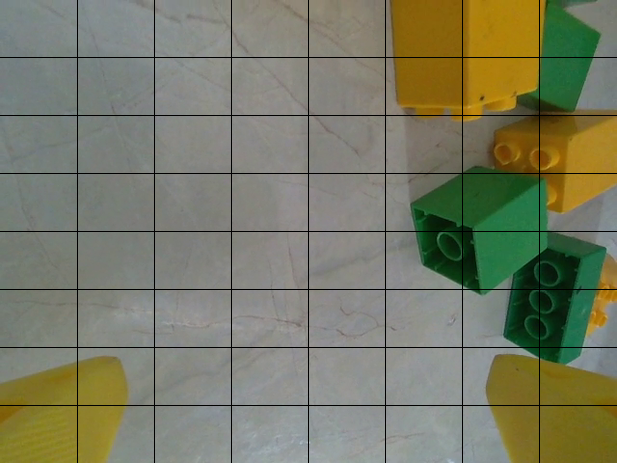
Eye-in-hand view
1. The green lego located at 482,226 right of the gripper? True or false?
true
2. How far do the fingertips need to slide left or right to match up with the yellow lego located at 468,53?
4.5 cm right
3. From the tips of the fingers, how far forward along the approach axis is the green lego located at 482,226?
approximately 4.8 cm
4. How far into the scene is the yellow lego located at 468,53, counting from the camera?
approximately 10.4 cm
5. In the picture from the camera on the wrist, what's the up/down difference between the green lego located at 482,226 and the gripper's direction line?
1.8 cm up
